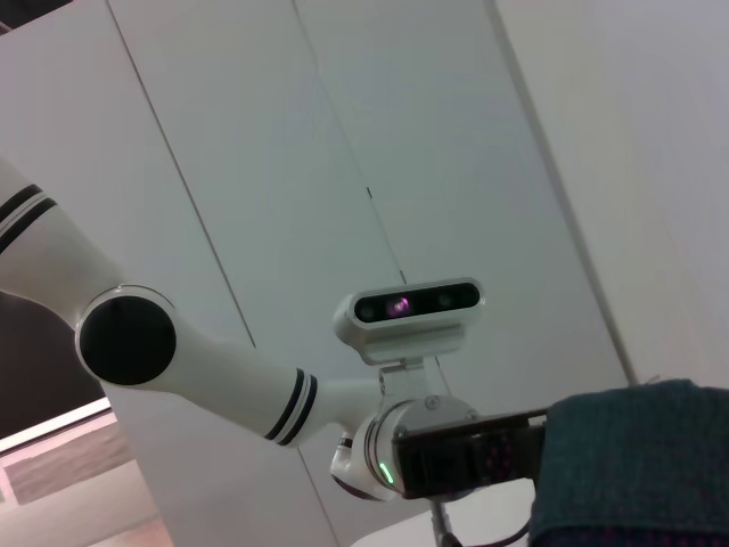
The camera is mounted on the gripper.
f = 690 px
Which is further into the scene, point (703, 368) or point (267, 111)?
Point (267, 111)
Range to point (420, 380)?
0.43 meters
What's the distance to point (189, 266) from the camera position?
1.54 meters
